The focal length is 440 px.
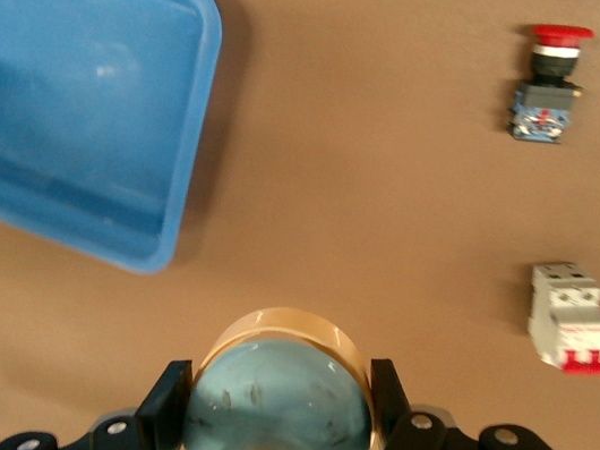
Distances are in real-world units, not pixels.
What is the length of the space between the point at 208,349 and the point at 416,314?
231 millimetres

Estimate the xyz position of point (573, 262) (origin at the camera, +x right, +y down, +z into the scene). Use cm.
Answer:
(23.9, 3.3, 37.5)

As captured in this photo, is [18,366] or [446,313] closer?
[446,313]

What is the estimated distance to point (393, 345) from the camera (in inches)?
17.55

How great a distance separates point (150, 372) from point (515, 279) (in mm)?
416

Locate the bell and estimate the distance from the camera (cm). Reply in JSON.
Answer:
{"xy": [281, 402], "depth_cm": 12.6}

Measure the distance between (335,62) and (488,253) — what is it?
21.1 cm

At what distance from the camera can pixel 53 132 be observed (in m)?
0.41

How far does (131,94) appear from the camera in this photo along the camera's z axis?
0.38 metres

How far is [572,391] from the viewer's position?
431mm

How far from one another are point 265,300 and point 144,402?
12.79 inches

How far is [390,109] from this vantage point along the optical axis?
1.145 feet

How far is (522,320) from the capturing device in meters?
0.41

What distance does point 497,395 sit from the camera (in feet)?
1.47

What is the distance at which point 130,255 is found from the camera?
16.54 inches

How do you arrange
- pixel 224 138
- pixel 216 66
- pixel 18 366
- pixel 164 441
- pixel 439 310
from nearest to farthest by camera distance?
pixel 164 441
pixel 216 66
pixel 224 138
pixel 439 310
pixel 18 366

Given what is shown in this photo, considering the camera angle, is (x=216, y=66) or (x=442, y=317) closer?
(x=216, y=66)

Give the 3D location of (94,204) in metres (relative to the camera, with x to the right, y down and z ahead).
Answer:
(-0.202, -0.020, 0.434)
